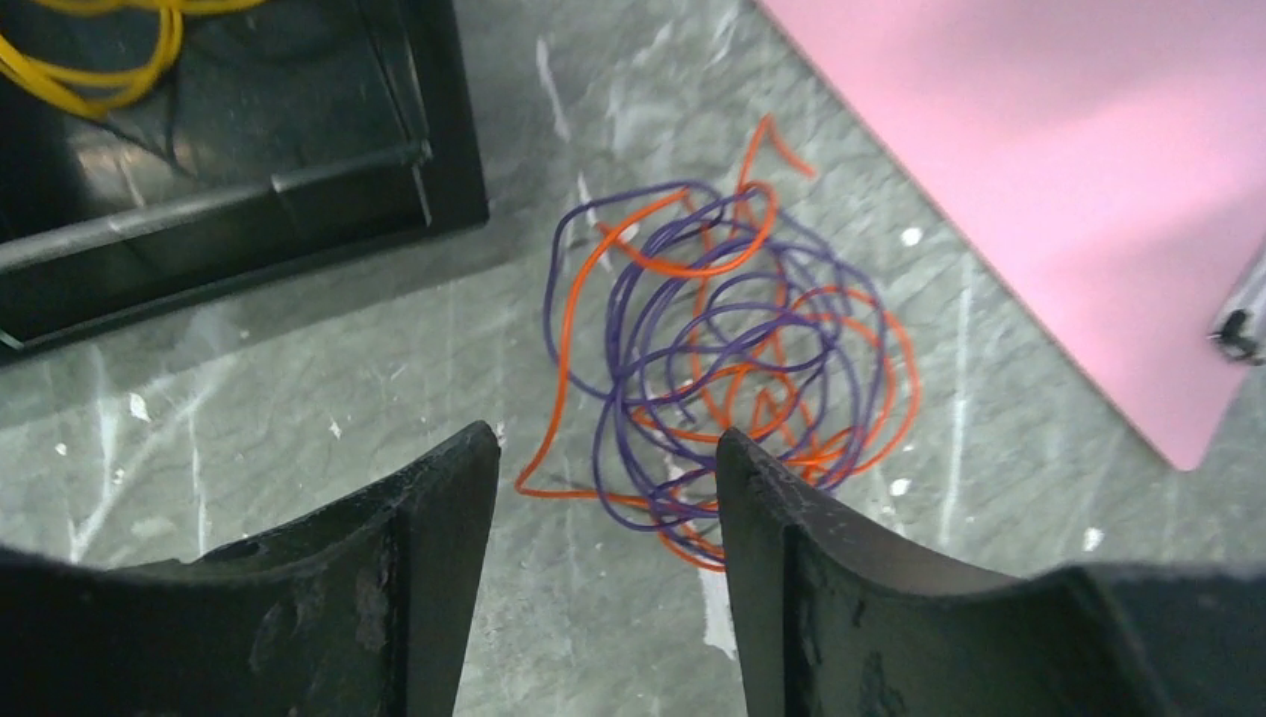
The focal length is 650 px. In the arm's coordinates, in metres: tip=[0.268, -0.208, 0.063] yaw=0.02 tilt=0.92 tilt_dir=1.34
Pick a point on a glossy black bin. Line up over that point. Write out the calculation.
Glossy black bin: at (196, 232)
Going straight down, the gripper lands at: (556, 416)
Error right in the picture ≈ -0.086 m
Error up in the picture ≈ 0.045 m
Picture right, in the arm's axes = (cos(yaw), sin(yaw)) = (cos(0.02), sin(0.02)) = (1.000, 0.020)
Picture up, in the arm's axes = (-sin(yaw), cos(yaw)) = (-0.020, 1.000)
Move = error right × picture right + error up × picture up = -0.086 × (1.000, 0.020) + 0.045 × (-0.020, 1.000) = (-0.087, 0.043) m
Target = tip + move = (0.268, -0.208) + (-0.087, 0.043) = (0.181, -0.165) m
Distance to move = √((-0.087)² + 0.043²) = 0.097 m
Lined up to begin with (within 0.02 m)? 0.097 ≥ 0.02, so no
